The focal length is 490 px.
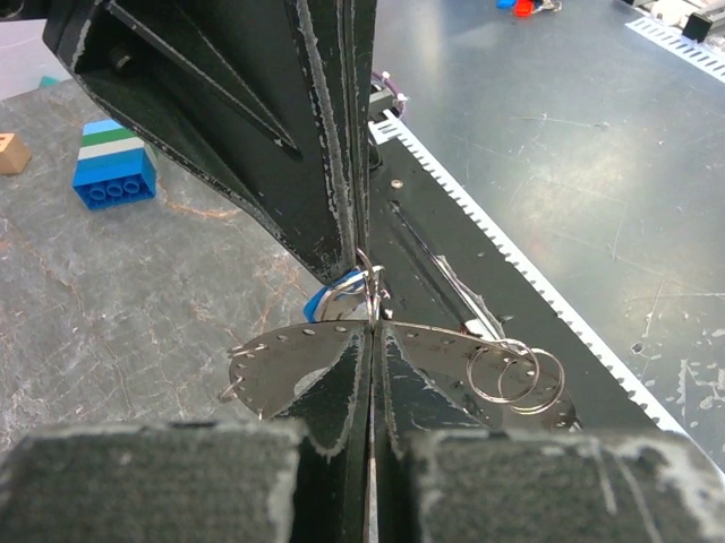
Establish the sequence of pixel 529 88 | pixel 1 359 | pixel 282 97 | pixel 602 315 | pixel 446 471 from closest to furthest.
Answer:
pixel 446 471
pixel 282 97
pixel 602 315
pixel 1 359
pixel 529 88

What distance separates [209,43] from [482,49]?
56.2 centimetres

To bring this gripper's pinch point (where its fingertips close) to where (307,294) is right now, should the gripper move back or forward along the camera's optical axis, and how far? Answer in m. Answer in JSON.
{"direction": "forward", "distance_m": 0.254}

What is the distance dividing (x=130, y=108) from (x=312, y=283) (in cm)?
29.9

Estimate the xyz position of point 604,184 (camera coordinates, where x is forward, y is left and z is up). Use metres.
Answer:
(0.445, -0.224, 0.080)

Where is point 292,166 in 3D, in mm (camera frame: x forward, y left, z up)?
(117, 16, 25)

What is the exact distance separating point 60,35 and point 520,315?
0.336m

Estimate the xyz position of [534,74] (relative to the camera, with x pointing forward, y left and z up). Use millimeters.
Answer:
(555, -198, 227)

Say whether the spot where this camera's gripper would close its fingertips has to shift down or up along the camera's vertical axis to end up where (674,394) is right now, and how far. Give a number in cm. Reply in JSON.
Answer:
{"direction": "down", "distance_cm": 6.6}

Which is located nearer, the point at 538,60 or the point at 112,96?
the point at 112,96

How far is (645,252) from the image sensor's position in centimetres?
39.6

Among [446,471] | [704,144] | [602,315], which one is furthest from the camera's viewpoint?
[704,144]

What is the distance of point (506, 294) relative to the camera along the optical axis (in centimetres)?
38.4

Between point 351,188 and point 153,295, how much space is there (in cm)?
34.7

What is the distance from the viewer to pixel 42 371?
0.383 meters

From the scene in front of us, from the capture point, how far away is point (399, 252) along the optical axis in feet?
1.379

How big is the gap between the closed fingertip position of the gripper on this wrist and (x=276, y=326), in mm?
251

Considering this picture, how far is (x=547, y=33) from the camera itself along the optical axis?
602mm

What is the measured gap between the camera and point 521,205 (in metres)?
0.439

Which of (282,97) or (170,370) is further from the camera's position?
(170,370)

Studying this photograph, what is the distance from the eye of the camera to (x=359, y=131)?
0.118 m

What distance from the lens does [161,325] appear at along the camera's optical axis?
39.9cm

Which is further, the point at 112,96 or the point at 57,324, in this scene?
the point at 57,324

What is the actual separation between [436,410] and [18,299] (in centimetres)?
46.1

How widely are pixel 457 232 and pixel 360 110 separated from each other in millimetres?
322

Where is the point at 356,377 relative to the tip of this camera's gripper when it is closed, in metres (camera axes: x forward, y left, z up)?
(-0.048, 0.005, -0.003)

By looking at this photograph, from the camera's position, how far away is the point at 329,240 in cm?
12.5
